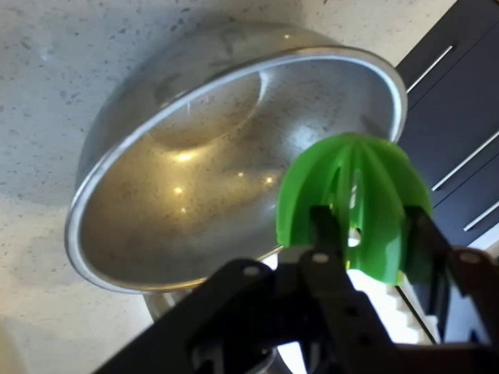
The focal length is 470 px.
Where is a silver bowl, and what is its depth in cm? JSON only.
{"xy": [256, 89], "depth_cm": 29.7}
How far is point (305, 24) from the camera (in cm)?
28.3
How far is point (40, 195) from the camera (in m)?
0.294
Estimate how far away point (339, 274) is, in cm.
11.5
